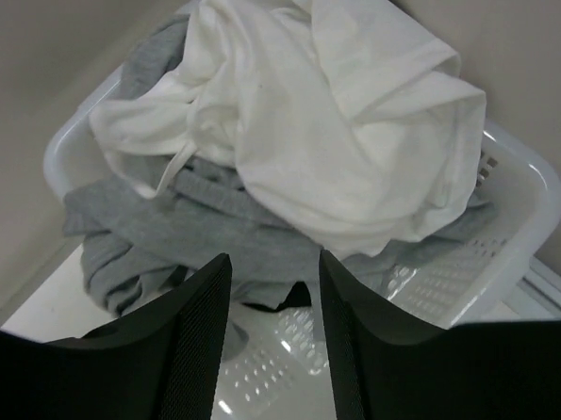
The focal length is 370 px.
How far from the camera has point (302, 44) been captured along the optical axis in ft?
0.74

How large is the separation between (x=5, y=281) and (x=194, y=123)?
0.36 metres

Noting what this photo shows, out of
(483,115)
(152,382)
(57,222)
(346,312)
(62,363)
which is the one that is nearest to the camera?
(62,363)

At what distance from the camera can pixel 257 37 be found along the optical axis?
0.659ft

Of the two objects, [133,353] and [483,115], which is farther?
[483,115]

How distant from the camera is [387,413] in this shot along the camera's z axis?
0.199ft

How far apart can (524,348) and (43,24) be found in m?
0.35

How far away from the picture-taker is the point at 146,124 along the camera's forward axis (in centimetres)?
21.8

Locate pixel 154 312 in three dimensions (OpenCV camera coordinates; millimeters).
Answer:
(-30, 25, 89)

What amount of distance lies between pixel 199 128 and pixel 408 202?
138 millimetres

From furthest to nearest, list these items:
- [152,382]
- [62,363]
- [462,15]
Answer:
[462,15]
[152,382]
[62,363]

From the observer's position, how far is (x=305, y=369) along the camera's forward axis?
13.01 inches

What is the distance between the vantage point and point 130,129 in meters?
0.22

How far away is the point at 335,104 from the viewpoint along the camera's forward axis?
0.22 metres

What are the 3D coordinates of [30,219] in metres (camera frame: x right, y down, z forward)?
(-0.262, 0.010, 0.390)

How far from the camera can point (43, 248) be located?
0.43 m

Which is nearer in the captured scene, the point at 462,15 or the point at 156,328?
the point at 156,328

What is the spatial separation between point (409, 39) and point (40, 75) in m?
0.28

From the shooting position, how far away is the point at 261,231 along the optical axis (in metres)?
0.26

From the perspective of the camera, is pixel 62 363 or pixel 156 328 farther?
pixel 156 328

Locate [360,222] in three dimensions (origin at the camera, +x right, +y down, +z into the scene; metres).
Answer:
(0.050, 0.008, 0.231)

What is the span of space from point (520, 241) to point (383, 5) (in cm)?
16.8

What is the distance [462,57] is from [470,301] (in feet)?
0.48
